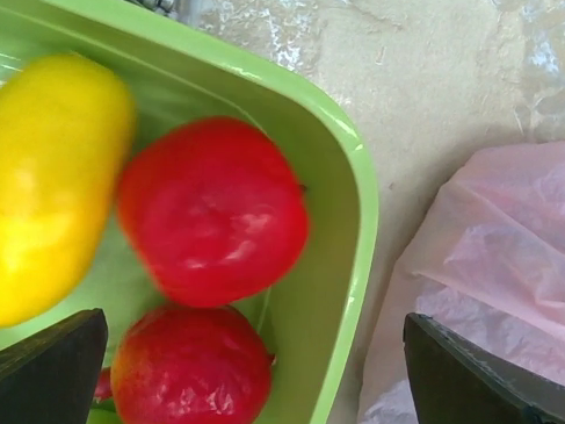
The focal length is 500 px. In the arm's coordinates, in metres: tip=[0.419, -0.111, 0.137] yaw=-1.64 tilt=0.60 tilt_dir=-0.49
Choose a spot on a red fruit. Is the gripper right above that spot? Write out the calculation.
Red fruit: at (211, 207)
Going straight down, the gripper lands at: (227, 275)
Offset right in the picture: about -0.005 m
Offset up in the picture: about 0.026 m
Picture right, in the arm's axes = (cos(yaw), sin(yaw)) = (cos(-1.64), sin(-1.64)) = (-0.069, -0.998)
Picture up, in the arm's axes = (-sin(yaw), cos(yaw)) = (0.998, -0.069)
Move = offset right * picture right + offset up * picture up = -0.005 * (-0.069, -0.998) + 0.026 * (0.998, -0.069) = (0.026, 0.003) m
New position = tip + move = (0.419, -0.111) + (0.026, 0.003) = (0.445, -0.108) m
Length of the move = sqrt(0.026^2 + 0.003^2) = 0.026 m
Lined up (within 0.02 m)? 0.026 >= 0.02, so no
